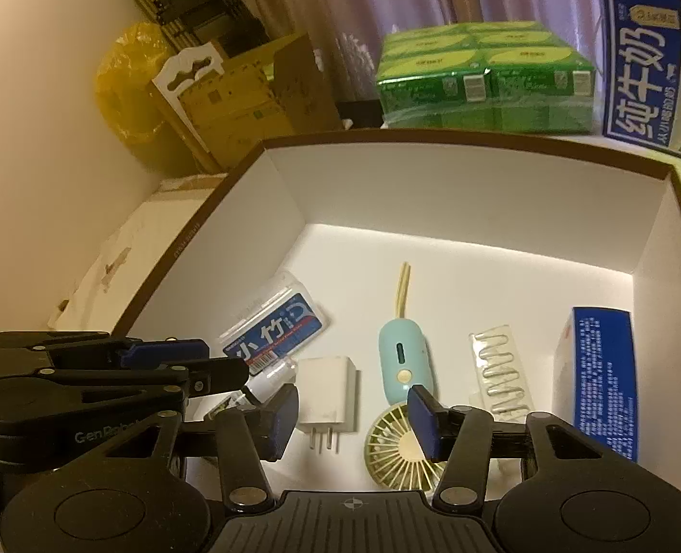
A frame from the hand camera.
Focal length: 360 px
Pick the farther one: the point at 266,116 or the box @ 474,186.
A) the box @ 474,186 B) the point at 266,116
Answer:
B) the point at 266,116
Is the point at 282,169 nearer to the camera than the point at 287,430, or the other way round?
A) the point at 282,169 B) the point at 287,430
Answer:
B) the point at 287,430
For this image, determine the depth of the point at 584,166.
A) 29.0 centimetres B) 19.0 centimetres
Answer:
B) 19.0 centimetres
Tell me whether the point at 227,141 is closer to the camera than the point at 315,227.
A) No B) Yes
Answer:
A) No
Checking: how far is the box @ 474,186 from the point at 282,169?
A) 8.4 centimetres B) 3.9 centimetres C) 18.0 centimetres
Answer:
C) 18.0 centimetres
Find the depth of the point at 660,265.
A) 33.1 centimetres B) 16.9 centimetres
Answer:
B) 16.9 centimetres
